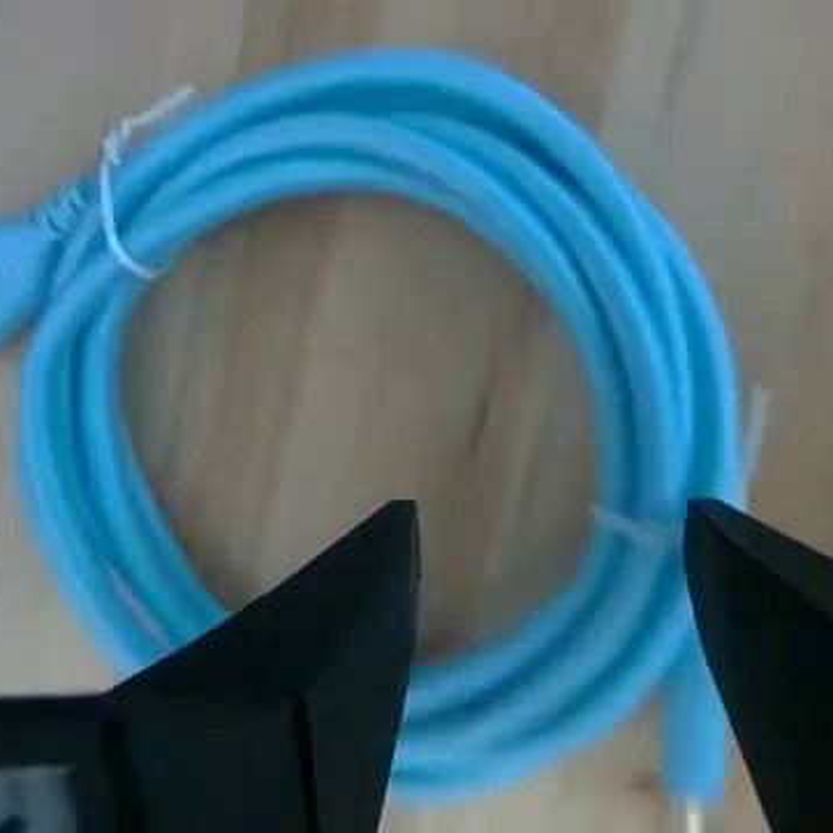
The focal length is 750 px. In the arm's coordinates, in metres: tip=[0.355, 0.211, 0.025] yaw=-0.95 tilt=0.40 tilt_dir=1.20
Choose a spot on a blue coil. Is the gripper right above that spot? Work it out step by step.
Blue coil: pixel (387, 348)
Where the gripper would land: (586, 519)
Error right in the image ≈ -0.040 m
Error up in the image ≈ 0.030 m
Image right, in the arm's axes = (cos(yaw), sin(yaw)) = (cos(-0.95), sin(-0.95)) = (0.582, -0.813)
Image up, in the arm's axes = (-sin(yaw), cos(yaw)) = (0.813, 0.582)
Move = error right × image right + error up × image up = -0.040 × (0.582, -0.813) + 0.030 × (0.813, 0.582) = (0.001, 0.050) m
Goal = tip + move = (0.355, 0.211) + (0.001, 0.050) = (0.356, 0.261) m
Length of the move = √(0.001² + 0.050²) = 0.050 m
Lined up (within 0.02 m)? 0.050 ≥ 0.02, so no
